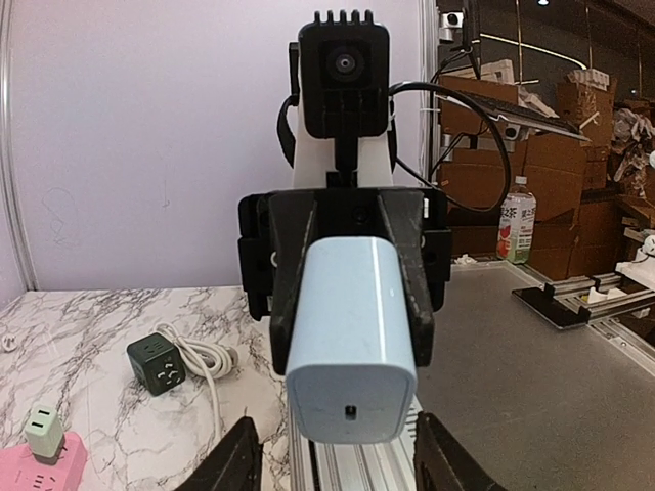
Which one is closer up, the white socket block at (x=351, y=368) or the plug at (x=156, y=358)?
the white socket block

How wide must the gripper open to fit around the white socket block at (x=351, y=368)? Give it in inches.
about 1.0 in

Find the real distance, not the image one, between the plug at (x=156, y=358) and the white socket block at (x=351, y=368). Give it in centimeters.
about 39.5 cm

